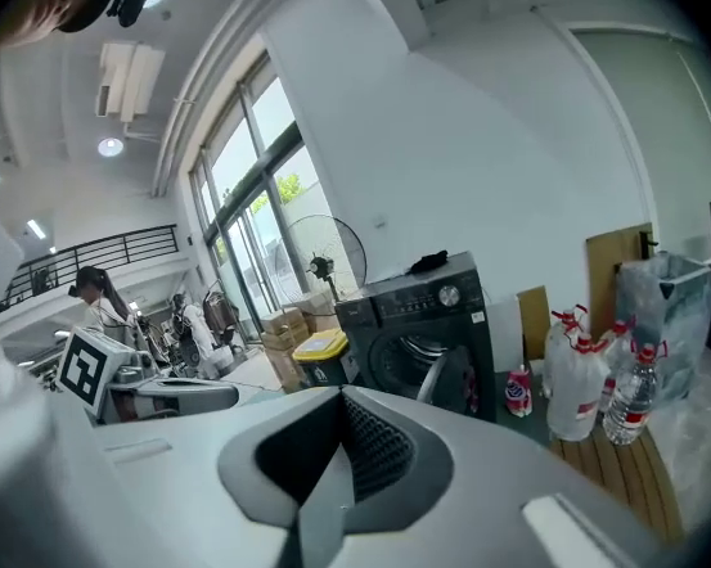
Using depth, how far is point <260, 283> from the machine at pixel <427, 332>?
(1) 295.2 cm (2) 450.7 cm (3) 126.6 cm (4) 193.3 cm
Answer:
1
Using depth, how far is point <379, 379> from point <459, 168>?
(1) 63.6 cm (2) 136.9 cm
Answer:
2
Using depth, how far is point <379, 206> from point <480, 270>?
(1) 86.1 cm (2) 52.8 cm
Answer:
1
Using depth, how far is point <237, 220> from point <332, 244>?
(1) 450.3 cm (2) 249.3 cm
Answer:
2
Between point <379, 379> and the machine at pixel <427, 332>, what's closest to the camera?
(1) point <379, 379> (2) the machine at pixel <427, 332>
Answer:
2
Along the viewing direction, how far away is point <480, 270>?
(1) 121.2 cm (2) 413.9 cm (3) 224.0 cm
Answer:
1
